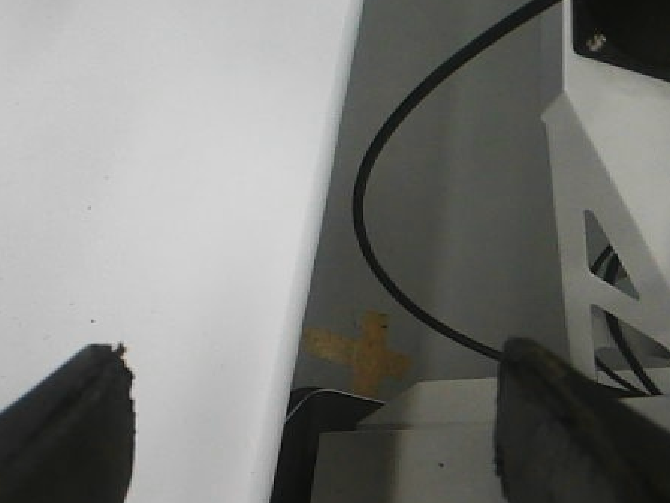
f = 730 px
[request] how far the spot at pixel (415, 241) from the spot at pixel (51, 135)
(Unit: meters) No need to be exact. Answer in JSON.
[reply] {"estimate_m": 0.94}
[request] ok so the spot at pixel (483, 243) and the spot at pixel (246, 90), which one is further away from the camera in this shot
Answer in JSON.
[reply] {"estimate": "spot at pixel (483, 243)"}
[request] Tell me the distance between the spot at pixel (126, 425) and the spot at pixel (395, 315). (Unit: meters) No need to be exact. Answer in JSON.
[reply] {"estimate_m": 1.03}
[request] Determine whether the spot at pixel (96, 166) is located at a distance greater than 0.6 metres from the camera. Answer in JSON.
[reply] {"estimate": false}
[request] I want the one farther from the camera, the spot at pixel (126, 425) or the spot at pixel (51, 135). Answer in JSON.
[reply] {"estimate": "spot at pixel (51, 135)"}
